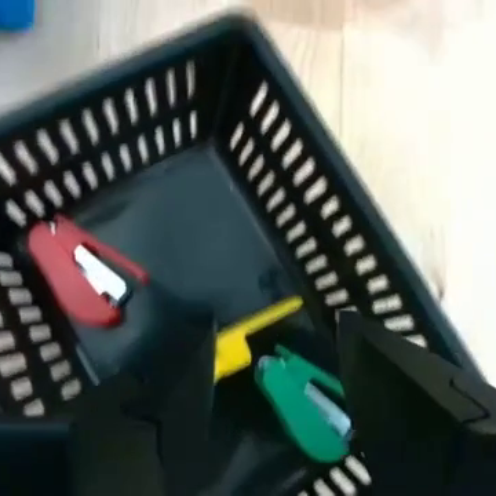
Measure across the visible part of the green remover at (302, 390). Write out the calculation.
True size ≈ 4.5 cm
Edges: (276, 345), (342, 457)
Apparent size = √((342 − 276)² + (457 − 345)²) = 130 px
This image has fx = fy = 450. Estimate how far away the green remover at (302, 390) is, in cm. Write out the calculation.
Distance from the camera = focal length × true size ÷ apparent size = 450 × 4.5 ÷ 130 = 15.6 cm
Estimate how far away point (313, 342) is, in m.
0.172
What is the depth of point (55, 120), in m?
0.124
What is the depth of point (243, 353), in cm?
15.5
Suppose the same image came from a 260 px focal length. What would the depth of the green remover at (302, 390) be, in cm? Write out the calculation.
Distance from the camera = focal length × true size ÷ apparent size = 260 × 4.5 ÷ 130 = 9.0 cm
